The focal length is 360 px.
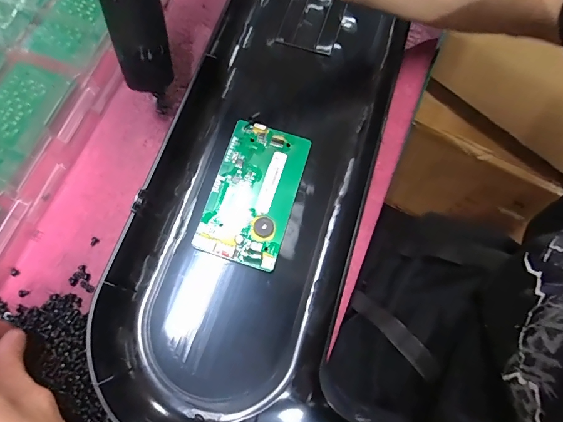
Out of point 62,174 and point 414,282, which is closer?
point 62,174

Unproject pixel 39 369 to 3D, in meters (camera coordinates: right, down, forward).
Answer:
(-0.149, 0.097, 0.210)

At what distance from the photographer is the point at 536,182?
0.577m

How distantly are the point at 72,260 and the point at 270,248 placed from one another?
0.143 m

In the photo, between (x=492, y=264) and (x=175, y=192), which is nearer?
(x=175, y=192)

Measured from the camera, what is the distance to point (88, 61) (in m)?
0.285

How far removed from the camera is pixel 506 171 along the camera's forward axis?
583mm

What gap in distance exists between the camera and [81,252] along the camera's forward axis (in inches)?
9.85

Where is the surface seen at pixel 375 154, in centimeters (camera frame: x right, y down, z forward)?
(7.3, -4.5, 29.2)

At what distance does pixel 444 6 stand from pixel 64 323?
0.340 m

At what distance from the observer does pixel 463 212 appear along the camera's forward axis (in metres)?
0.750

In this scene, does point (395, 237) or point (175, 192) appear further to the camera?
point (395, 237)

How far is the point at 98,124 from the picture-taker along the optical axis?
0.277 m

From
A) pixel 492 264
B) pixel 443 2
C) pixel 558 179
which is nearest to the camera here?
pixel 443 2

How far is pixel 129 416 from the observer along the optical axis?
0.678 ft

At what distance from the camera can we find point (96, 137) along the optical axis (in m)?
0.274

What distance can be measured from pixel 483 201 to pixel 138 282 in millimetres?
642

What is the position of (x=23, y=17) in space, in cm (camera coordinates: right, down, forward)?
(-22.2, -16.6, 29.3)

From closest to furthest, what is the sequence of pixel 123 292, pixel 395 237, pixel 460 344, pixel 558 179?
pixel 123 292
pixel 460 344
pixel 395 237
pixel 558 179

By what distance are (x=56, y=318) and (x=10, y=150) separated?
0.413 ft

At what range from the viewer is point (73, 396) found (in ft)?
0.690

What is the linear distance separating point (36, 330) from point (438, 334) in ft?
1.192

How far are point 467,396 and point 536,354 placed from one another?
82 mm
